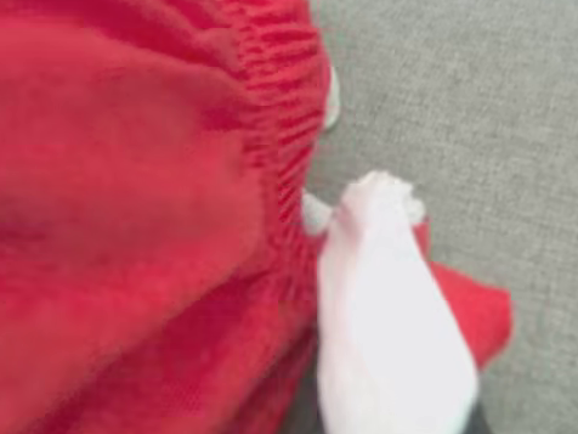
Q1. What's the distance to the spot at pixel (60,315) from the camera position (centimeters)? Return JSON.
A1. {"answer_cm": 6.8}

Q2. What's the distance to the spot at pixel (141,102) from the camera position (centimeters)? Return JSON.
A2. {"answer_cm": 7.9}

Q3. What's the distance to the spot at pixel (103,175) from the camera position (centimeters)? Return JSON.
A3. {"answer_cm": 7.4}

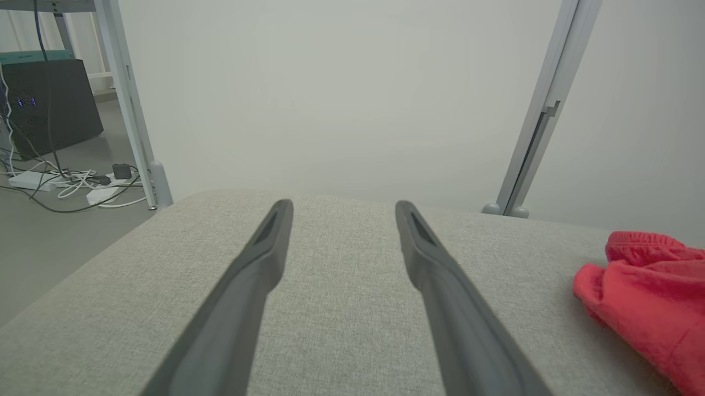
Q4. What's the distance to the garment @ (650,297) from the camera position (centimeters)? Return JSON.
A4. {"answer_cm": 19.0}

Q5. What's the distance to the dark box @ (72,103) from the camera position (centimeters)? Return JSON.
A5. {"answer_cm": 143.3}

Q6. What's the distance to the spot at pixel (70,54) from the camera position (centimeters)? Return JSON.
A6. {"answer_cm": 142.7}

